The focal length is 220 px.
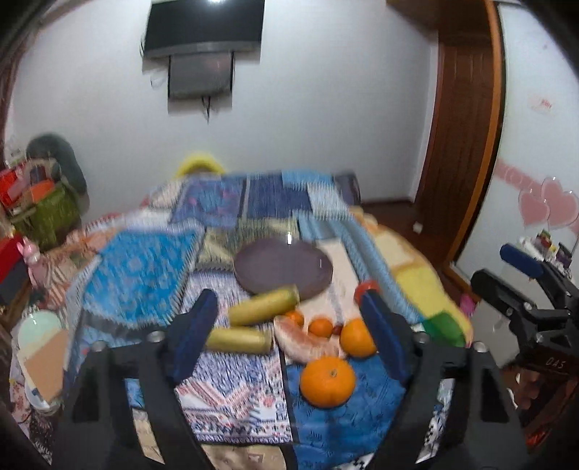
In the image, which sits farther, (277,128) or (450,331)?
(277,128)

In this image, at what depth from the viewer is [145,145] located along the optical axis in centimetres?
112.7

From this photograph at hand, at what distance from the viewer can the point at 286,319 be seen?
312 mm

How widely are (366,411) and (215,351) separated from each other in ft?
0.72

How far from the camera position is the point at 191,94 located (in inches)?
40.16

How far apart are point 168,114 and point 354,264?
4.441 feet

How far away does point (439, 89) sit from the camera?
1464mm

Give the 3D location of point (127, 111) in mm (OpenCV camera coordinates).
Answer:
(-1019, -763, 955)

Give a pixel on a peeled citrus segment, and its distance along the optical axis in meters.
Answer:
(304,340), 0.278 meters

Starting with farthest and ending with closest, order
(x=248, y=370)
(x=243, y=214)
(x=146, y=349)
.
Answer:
(x=243, y=214) → (x=248, y=370) → (x=146, y=349)

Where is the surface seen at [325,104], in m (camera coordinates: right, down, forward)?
(0.256, -0.931, 1.406)

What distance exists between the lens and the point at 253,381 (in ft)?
0.78

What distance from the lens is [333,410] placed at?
0.664 ft

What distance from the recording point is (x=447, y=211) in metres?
1.75

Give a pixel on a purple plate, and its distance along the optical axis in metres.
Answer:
(282,268), 0.444 metres

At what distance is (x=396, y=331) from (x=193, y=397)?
25.6cm

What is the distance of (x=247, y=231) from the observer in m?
0.56

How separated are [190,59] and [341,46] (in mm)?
1056

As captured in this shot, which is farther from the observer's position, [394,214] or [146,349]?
[394,214]
